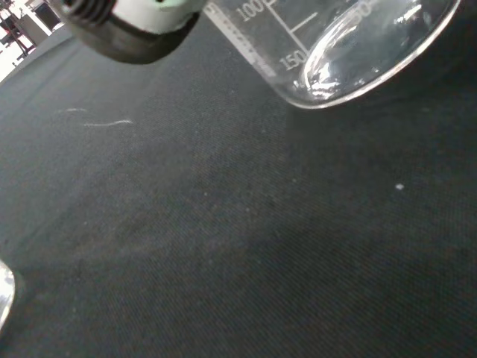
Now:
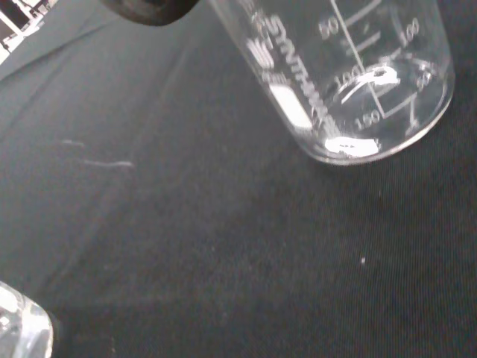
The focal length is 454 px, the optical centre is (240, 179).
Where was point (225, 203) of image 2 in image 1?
[226, 145]
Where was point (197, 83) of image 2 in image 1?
[210, 39]
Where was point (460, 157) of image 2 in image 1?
out of view
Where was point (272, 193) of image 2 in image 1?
[282, 128]
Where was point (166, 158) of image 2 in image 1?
[167, 111]
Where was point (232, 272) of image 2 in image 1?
[225, 215]
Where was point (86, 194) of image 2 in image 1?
[79, 154]
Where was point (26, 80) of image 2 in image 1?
[47, 66]
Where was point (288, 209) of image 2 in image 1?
[300, 142]
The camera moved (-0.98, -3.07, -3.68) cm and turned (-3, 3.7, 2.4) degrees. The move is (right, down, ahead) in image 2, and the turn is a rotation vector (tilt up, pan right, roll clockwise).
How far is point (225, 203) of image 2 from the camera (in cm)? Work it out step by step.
Match in image 1: (226, 145)
Lens distortion: small
Corrected for the turn = (226, 145) rotated by (3, -3.7, -2.4) degrees = (194, 122)
Disparity in y = 122 − 203 = -81 px
Pixels from centre = 122 − 179 = -57 px
Depth = (focal length × move down − pixels from centre × move ahead) ÷ disparity = (454 × (-3.07) − (-57) × (-3.68)) ÷ (-81) = (-1393.78 − 209.76) ÷ (-81) = -1603.54 ÷ (-81) = 19.8 cm
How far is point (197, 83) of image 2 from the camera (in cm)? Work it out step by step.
Match in image 1: (210, 39)
Lens distortion: small
Corrected for the turn = (210, 39) rotated by (3, -3.7, -2.4) degrees = (173, 13)
Disparity in y = 13 − 83 = -70 px
Pixels from centre = 13 − 179 = -166 px
Depth = (focal length × move down − pixels from centre × move ahead) ÷ disparity = (454 × (-3.07) − (-166) × (-3.68)) ÷ (-70) = (-1393.78 − 610.88) ÷ (-70) = -2004.66 ÷ (-70) = 28.6 cm
